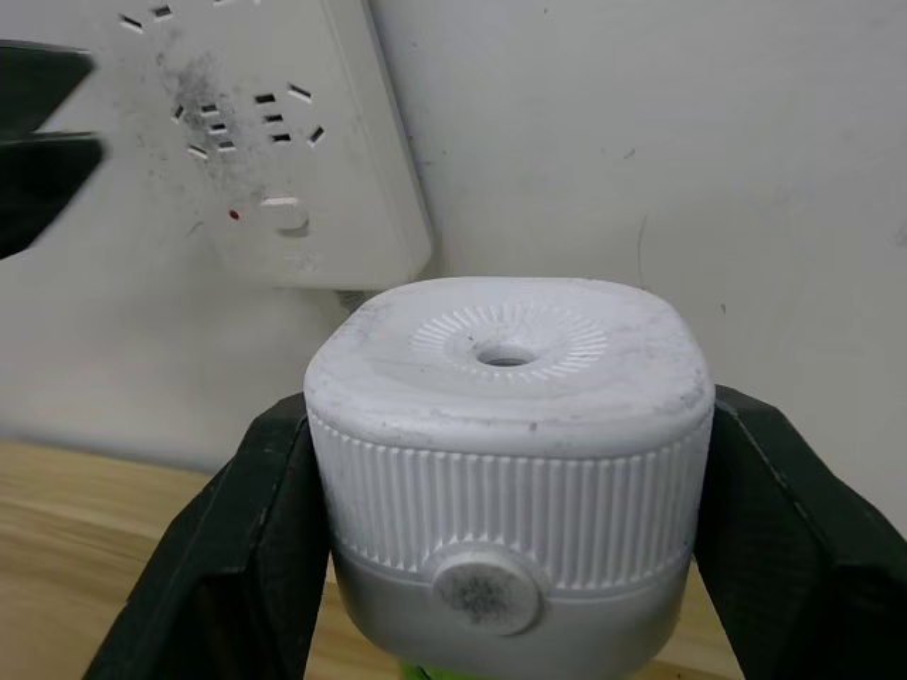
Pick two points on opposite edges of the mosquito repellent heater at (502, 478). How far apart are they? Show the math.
Real size ~ 5.0 cm
Edges: (320, 478), (702, 478)
Size in pixels = 702 - 320 = 382 px
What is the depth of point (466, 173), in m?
0.194
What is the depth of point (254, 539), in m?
0.060
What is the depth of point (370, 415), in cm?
6.6
